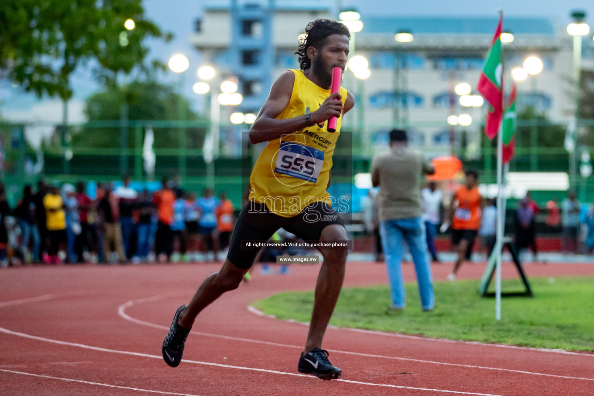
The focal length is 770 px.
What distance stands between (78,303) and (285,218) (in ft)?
21.5

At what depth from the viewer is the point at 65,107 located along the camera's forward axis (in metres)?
28.1

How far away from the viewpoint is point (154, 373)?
5.25m

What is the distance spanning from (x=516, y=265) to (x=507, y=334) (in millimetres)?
3274

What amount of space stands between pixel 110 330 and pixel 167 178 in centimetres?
1556

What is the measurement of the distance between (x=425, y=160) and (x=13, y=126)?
18048mm

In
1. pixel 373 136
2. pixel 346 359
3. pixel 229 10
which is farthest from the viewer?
pixel 229 10

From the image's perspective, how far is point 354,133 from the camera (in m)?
28.4

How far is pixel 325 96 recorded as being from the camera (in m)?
4.87

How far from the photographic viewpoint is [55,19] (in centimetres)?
1558

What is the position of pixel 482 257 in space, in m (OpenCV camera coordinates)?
(5.46, 1.76, 22.50)

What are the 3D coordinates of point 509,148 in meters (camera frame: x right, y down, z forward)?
(2.67, -0.62, 9.61)

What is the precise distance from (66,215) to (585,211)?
1528 cm

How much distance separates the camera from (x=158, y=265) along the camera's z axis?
19218 millimetres

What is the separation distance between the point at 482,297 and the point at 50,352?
635cm

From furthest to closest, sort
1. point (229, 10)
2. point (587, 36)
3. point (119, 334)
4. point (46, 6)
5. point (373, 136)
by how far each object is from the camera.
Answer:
point (229, 10), point (587, 36), point (373, 136), point (46, 6), point (119, 334)

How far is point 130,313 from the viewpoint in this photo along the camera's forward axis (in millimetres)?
9273

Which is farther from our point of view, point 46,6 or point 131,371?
point 46,6

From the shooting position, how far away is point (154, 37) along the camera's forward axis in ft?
62.3

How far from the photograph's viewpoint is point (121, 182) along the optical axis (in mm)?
24278

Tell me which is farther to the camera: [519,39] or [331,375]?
[519,39]

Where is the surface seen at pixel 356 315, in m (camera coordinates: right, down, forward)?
(0.71, 1.39, 9.11)

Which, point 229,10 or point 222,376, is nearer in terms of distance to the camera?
point 222,376
